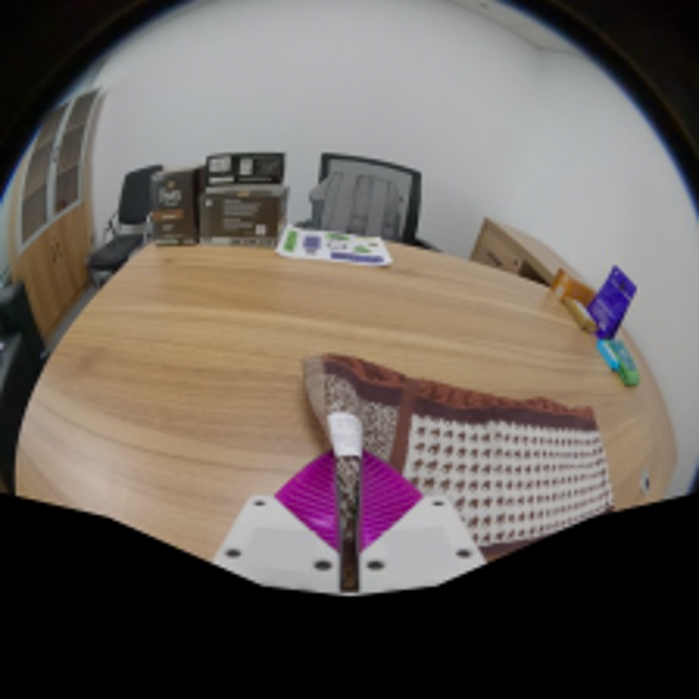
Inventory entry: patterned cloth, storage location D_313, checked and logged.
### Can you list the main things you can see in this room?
table, patterned cloth, boxes, printed sheet, chairs, cabinets, small colourful packages

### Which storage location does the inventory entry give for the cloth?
D_313

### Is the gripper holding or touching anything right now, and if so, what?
It appears to be gripping the edge of a brown and white patterned cloth.

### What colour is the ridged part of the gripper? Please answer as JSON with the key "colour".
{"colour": "magenta"}

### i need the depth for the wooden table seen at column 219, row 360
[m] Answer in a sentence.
It's 0.240 meters away.

